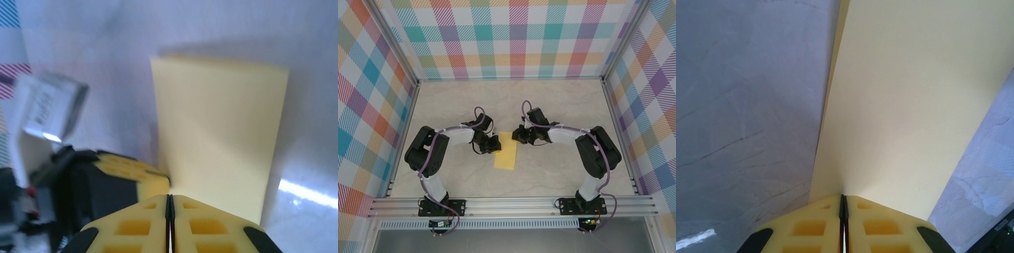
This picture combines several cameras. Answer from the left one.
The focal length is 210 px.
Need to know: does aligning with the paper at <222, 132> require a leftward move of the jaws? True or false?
false
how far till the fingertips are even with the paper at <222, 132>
48 mm
